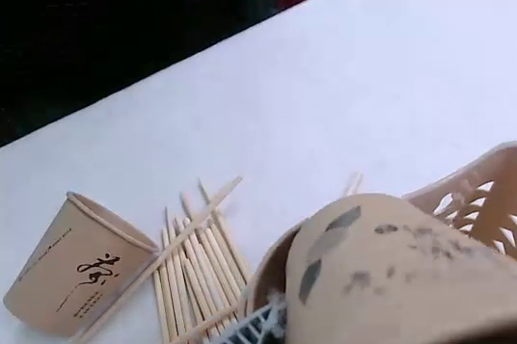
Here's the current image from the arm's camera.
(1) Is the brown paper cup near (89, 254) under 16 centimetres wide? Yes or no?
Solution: yes
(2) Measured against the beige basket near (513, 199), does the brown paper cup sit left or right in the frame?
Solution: left
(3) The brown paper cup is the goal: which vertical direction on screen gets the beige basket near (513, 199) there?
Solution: down
